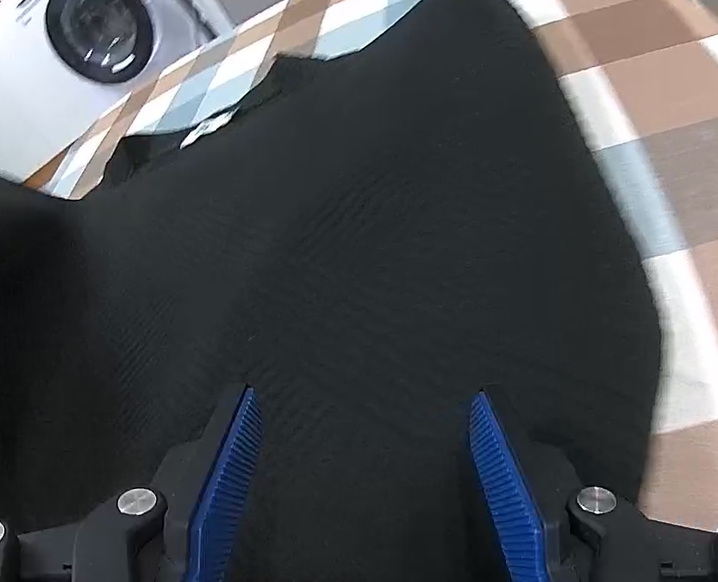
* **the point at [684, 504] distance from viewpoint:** 0.110 metres
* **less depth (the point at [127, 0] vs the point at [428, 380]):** the point at [428, 380]
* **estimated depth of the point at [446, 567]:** 0.119 metres
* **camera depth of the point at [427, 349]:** 0.149 metres
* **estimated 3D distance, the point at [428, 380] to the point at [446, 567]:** 0.052 metres
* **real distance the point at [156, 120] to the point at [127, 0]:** 1.344 metres
